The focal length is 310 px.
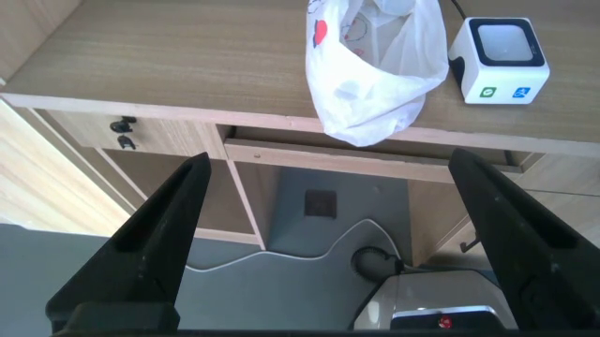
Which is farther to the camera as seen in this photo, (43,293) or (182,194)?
(43,293)

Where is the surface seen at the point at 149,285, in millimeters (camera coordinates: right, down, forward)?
(-40, 29, 82)

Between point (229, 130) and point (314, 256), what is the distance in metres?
0.64

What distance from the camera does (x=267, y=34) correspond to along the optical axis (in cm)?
54.1

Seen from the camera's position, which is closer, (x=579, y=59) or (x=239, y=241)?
(x=579, y=59)

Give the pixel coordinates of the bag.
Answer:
(376,65)

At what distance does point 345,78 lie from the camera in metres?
0.33

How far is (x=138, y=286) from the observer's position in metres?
0.08

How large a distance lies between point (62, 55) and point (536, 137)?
0.74m

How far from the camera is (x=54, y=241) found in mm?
1110

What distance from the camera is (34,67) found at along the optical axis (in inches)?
19.69

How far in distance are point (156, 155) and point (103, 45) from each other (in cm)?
33.8

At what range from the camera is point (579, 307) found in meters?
0.07

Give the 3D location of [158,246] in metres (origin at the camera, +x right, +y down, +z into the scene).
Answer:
(-0.039, 0.020, 0.087)

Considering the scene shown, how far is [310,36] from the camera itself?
1.179 feet

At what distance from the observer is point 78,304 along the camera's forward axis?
0.07 meters

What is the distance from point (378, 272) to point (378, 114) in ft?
2.51

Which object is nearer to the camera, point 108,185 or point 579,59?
point 579,59
